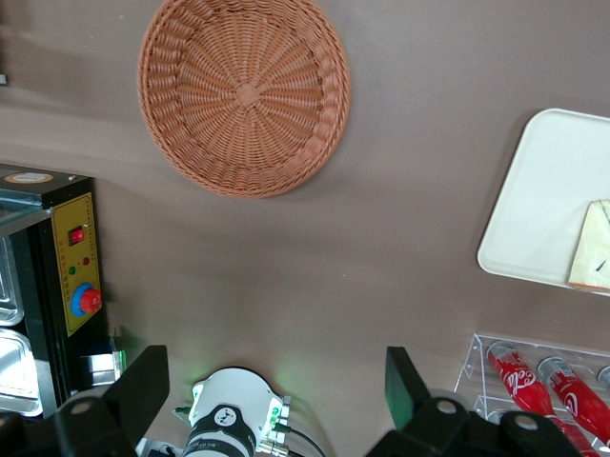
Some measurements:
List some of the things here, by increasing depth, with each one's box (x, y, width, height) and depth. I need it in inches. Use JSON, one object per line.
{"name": "round wicker basket", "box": [138, 0, 212, 198], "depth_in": 21.6}
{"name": "white rectangular tray", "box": [478, 109, 132, 178], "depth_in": 21.7}
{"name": "red soda bottle", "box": [538, 357, 72, 89], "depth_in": 22.4}
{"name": "red soda bottle", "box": [487, 341, 112, 116], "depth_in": 22.5}
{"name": "silver metal tray", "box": [0, 237, 24, 90], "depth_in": 23.8}
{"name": "clear plastic bin", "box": [454, 333, 156, 123], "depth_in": 27.8}

